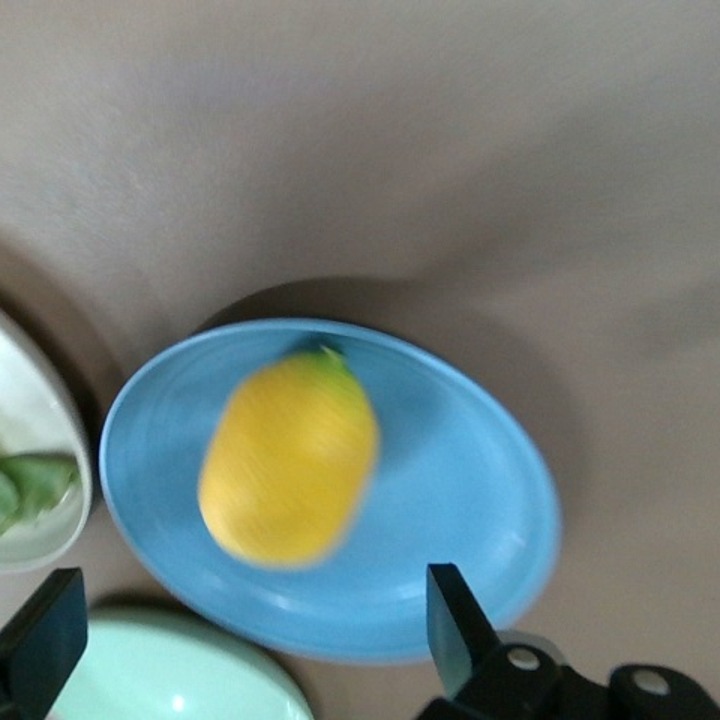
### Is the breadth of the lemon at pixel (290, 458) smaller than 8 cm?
Yes

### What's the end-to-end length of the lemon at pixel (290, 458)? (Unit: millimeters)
Maybe 83 mm.

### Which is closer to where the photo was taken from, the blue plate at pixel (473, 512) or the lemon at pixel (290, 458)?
The nearer one is the lemon.

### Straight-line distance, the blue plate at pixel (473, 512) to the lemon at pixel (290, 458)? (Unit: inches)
The distance is about 4.2 in.

